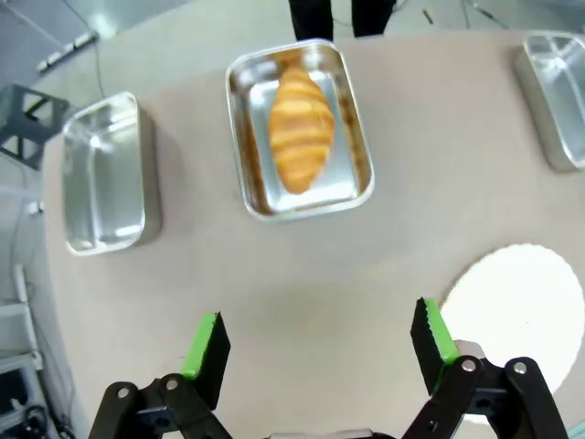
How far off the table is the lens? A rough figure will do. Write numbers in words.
thirty-six centimetres
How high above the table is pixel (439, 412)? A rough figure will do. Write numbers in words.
twenty-eight centimetres
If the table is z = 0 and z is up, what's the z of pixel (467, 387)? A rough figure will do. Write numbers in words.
twenty-seven centimetres
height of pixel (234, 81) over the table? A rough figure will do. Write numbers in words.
five centimetres
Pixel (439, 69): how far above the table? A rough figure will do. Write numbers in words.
zero centimetres
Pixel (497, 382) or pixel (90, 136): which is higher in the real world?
pixel (497, 382)
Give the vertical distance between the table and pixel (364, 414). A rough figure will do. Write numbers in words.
zero centimetres
